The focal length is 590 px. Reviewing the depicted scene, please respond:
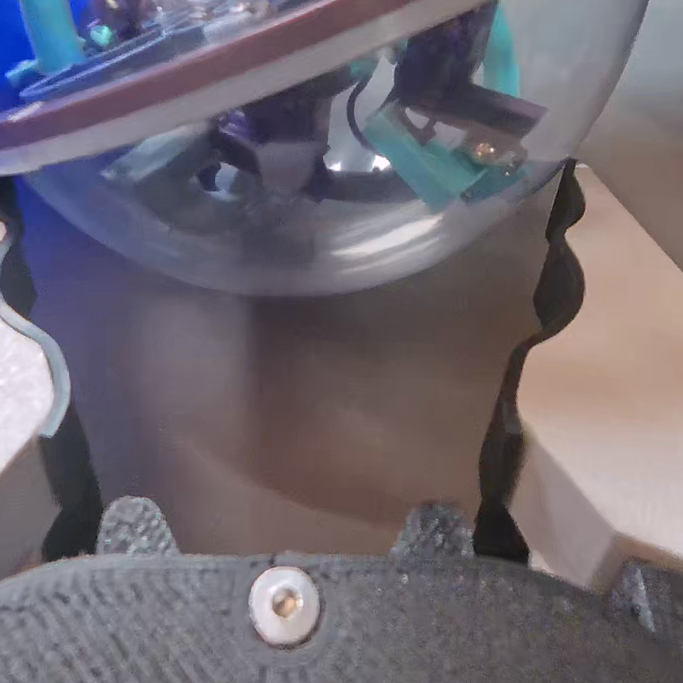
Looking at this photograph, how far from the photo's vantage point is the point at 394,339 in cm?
18.6

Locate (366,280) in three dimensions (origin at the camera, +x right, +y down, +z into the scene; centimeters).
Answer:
(0.4, -1.3, 11.6)

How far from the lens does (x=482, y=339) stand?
0.191 metres

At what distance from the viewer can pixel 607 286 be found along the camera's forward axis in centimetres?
9.5

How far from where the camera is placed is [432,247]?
113 mm

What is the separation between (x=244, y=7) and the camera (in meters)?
0.070

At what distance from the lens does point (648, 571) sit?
0.218ft

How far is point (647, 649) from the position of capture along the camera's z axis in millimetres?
58

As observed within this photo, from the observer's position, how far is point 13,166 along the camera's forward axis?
8.0cm

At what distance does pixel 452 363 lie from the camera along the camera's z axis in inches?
7.35
